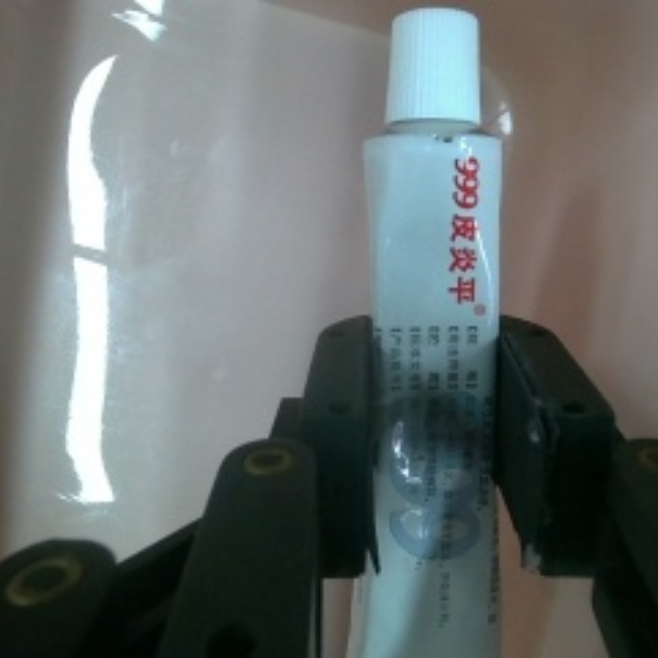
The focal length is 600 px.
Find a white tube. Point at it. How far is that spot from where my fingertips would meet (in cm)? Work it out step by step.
Where the fingertips would meet: pixel (426, 368), depth ≈ 11.4 cm
White tube: pixel (434, 206), depth ≈ 8.8 cm
Forward = object depth - fingertip depth = 8.8 - 11.4 = -2.6 cm
Right of the fingertips ≈ -0.1 cm
Down from the fingertips ≈ -2.6 cm
Straight-line distance = √(forward² + right² + down²) = √((-2.6)² + (-0.1)² + (-2.6)²) = 3.7 cm
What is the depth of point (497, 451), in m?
0.095
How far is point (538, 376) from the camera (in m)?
0.084
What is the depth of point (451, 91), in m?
0.087
